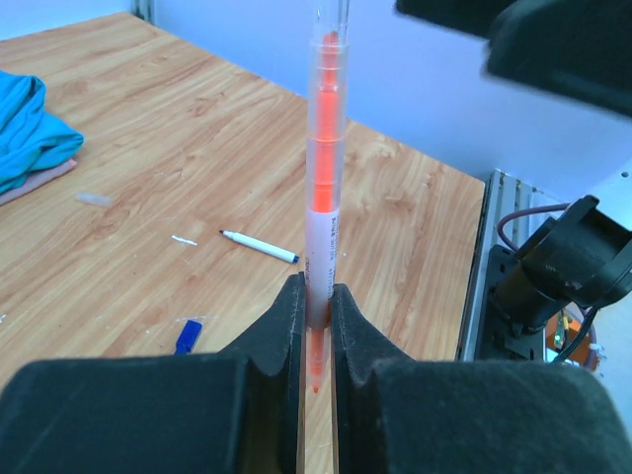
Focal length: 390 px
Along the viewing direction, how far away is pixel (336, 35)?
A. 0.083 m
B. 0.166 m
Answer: A.
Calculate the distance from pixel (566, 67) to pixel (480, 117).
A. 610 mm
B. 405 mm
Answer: A.
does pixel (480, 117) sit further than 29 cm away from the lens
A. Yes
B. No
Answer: A.
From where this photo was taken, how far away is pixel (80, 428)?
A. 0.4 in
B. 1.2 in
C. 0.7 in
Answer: B.
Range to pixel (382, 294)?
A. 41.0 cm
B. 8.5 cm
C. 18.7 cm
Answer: A.
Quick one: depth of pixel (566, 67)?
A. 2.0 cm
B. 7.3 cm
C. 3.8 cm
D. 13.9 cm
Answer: B.
